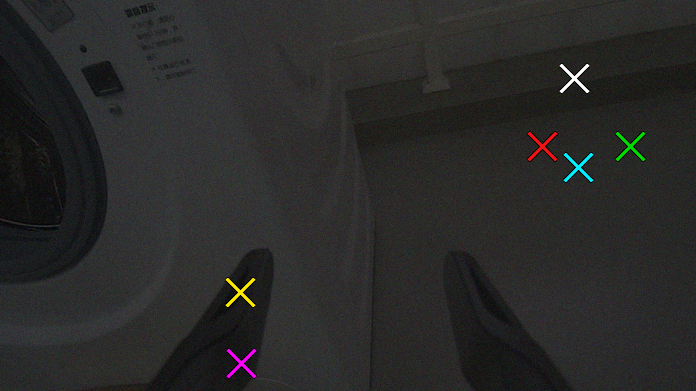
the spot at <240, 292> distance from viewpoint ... 3.7 inches
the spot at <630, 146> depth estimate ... 35.1 inches
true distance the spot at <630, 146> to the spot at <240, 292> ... 39.6 inches
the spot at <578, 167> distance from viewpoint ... 34.4 inches
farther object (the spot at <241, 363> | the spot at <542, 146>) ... The spot at <542, 146>
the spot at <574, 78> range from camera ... 42.0 inches
